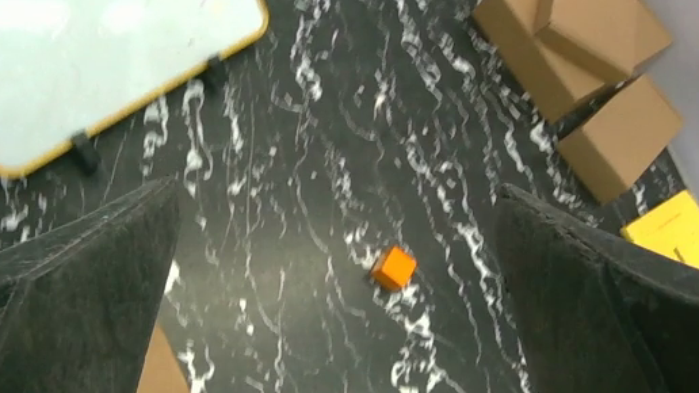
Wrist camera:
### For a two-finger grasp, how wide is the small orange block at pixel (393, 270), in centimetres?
About 3.4 cm

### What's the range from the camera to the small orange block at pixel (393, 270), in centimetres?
About 51.2 cm

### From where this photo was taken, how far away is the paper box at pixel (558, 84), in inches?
About 26.4 in

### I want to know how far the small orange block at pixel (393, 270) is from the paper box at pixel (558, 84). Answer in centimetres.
About 33.6 cm

